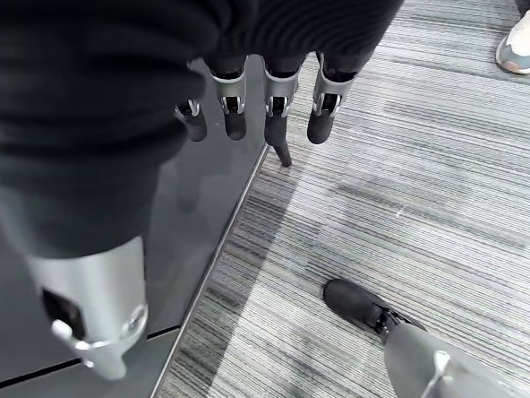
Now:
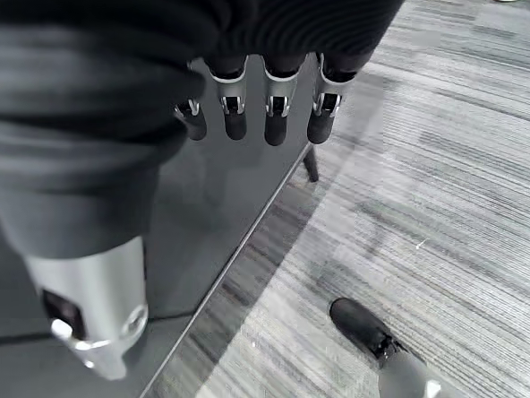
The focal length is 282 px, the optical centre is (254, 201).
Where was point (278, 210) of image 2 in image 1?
[255, 200]
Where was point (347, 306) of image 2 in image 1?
[340, 286]
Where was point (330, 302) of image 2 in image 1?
[322, 286]
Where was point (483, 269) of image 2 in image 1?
[463, 226]
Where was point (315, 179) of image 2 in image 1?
[288, 164]
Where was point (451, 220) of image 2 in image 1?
[426, 184]
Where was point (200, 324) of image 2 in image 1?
[191, 335]
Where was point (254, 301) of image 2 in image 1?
[245, 300]
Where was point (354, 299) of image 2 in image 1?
[345, 278]
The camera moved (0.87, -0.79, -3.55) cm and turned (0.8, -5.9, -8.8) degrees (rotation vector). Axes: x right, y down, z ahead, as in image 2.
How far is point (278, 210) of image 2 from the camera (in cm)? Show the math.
In image 1: (255, 200)
Lens distortion: small
With the camera's turn undone = (255, 200) rotated by (-0.8, 5.9, 8.8) degrees = (284, 206)
Parallax in x = 284 - 278 = 6 px, too small to triangulate
Depth by eye ≈ 70.2 cm
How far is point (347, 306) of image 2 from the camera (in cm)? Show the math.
In image 1: (340, 286)
Lens distortion: small
With the camera's turn undone = (340, 286) rotated by (-0.8, 5.9, 8.8) degrees = (358, 308)
Parallax in x = 358 - 347 = 11 px
Pixels from centre = 358 - 254 = 104 px
Depth = (focal length * move right - pixels from centre * move ahead) / parallax = (282 * 0.87 - 104 * (-3.55)) / 11 = (245.34 - (-369.2)) / 11 = 614.54 / 11 = 55.9 cm
